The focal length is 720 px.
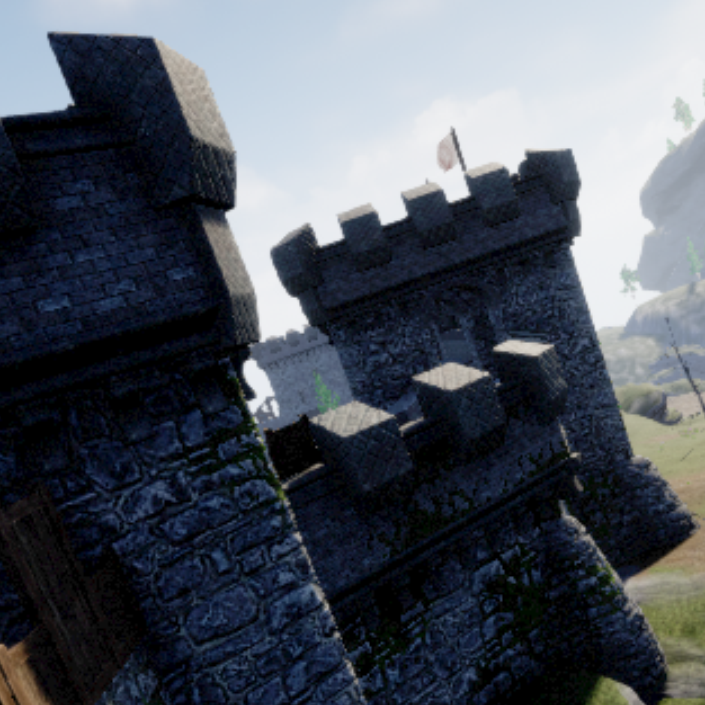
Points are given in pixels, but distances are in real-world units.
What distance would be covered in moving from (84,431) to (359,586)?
8.41m

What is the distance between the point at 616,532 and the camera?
87.8ft

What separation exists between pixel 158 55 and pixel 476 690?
49.7 ft

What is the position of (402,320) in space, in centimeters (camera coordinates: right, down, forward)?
(202, -108, 2786)

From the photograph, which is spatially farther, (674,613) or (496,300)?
(496,300)

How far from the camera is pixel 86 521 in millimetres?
8875

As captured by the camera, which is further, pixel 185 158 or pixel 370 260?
pixel 370 260

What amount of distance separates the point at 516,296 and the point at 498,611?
13.7 meters

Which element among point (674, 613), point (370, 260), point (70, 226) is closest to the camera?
point (70, 226)

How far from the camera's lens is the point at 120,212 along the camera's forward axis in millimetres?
9265

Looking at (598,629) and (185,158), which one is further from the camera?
(598,629)

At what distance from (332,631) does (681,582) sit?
56.0ft

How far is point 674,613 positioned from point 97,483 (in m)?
18.6

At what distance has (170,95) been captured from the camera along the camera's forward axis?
30.3 ft

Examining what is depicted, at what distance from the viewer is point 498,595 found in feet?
58.4

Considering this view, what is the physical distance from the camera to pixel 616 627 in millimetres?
18072

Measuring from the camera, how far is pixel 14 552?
22.7ft

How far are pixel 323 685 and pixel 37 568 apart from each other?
176 inches

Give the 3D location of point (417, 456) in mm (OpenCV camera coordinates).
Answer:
(1590, 2489, 16743)

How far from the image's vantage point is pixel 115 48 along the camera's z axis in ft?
30.7

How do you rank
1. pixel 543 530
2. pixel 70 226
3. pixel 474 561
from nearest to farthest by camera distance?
pixel 70 226 < pixel 474 561 < pixel 543 530

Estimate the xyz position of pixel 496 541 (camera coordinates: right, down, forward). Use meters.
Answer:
(3.75, 4.91, 17.83)

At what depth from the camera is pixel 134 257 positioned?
9.24m
